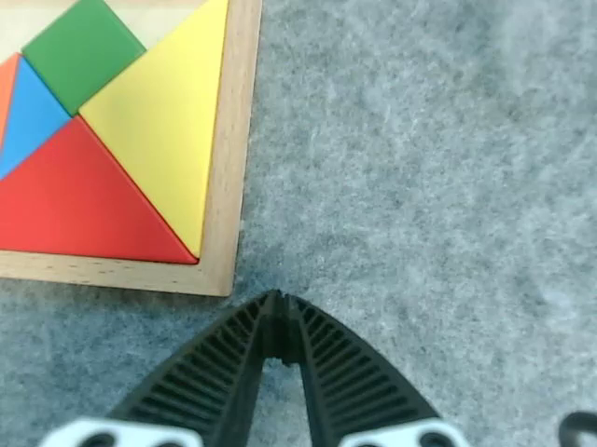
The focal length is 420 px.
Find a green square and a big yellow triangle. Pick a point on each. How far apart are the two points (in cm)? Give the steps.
Green square: at (79, 53), depth ≈ 14.8 cm
Big yellow triangle: at (152, 115), depth ≈ 14.2 cm
Difference in the image plane ≈ 3.7 cm
Depth difference = 14.8 − 14.2 = 0.6 cm
Total distance = √(difference in the image plane² + depth difference²) = √(3.7² + 0.6²) = 3.7 cm
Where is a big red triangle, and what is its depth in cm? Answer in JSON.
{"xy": [69, 202], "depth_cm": 14.0}
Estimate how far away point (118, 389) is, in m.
0.139
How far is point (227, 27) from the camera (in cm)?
14.6
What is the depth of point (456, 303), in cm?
13.3
